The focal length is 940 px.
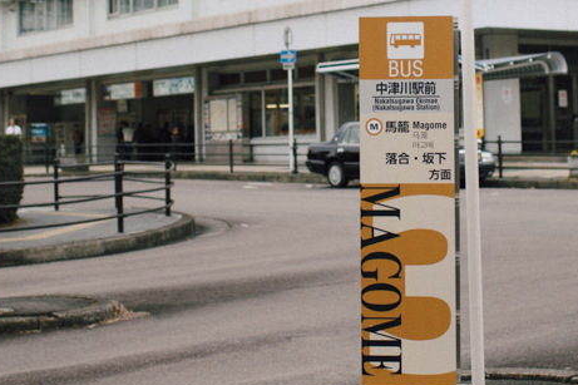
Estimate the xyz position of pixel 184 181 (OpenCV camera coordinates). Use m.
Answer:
(-3.30, -0.38, 30.52)

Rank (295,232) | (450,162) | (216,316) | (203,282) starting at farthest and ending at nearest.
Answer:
1. (295,232)
2. (203,282)
3. (216,316)
4. (450,162)

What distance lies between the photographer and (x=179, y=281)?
10.8 m

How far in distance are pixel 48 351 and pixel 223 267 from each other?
4199mm

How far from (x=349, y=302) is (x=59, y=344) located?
265cm

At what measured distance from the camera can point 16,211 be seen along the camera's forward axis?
17711mm

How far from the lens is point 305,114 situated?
35880 millimetres

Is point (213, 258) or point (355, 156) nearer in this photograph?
point (213, 258)

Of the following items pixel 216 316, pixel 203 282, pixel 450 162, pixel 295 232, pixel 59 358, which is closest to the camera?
pixel 450 162

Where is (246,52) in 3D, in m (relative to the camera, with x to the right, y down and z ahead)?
(-1.59, -5.27, 35.15)

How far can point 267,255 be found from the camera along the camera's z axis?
1255 centimetres

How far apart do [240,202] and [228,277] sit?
32.2ft

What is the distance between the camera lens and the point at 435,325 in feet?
15.7

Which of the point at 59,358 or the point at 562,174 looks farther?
the point at 562,174

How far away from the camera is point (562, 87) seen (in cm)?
3308

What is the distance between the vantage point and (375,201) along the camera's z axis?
4.75m

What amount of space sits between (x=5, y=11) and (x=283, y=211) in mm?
35632

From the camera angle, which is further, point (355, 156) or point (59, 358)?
point (355, 156)

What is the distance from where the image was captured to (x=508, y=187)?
73.7ft

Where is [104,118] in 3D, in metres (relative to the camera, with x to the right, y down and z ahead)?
(-8.90, -3.64, 46.50)

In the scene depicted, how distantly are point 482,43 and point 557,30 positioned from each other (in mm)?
2746

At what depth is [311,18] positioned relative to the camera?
32504mm

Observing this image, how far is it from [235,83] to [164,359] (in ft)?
106
